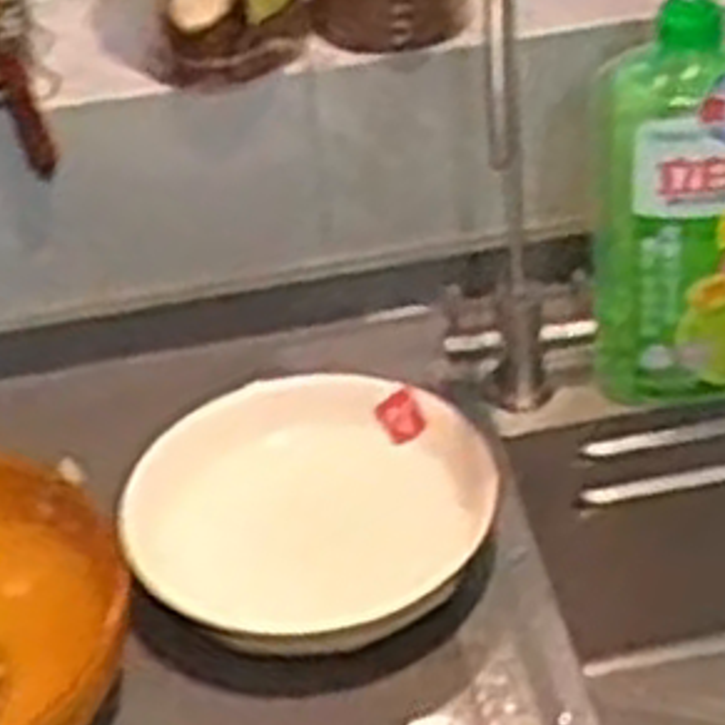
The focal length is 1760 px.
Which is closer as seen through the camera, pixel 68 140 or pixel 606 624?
pixel 68 140

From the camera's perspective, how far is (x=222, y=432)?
97.2 cm

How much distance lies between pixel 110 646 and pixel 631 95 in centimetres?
40.4

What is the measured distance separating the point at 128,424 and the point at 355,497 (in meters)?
0.234

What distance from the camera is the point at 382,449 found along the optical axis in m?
0.997

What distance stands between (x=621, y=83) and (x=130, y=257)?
0.322 meters

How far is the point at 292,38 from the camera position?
1.038 m

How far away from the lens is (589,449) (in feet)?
3.465

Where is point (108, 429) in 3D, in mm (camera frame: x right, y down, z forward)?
(-163, 43, 1140)

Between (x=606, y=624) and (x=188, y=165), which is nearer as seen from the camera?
(x=188, y=165)

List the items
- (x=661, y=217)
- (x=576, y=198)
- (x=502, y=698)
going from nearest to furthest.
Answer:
1. (x=502, y=698)
2. (x=661, y=217)
3. (x=576, y=198)

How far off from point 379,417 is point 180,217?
18.1cm

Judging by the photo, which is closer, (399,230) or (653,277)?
(653,277)

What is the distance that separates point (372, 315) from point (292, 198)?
99 mm

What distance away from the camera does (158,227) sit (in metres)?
1.077

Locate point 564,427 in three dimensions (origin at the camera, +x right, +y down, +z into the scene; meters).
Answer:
(0.121, 0.038, 1.048)

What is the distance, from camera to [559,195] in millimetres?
1089

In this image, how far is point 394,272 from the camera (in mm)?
1123

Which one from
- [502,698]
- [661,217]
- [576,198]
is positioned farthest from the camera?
[576,198]

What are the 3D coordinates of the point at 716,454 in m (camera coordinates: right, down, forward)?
(0.217, 0.056, 1.075)

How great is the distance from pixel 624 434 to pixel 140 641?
0.313m

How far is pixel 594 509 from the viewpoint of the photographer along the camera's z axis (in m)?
1.086

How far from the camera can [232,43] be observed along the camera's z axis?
101.3 cm
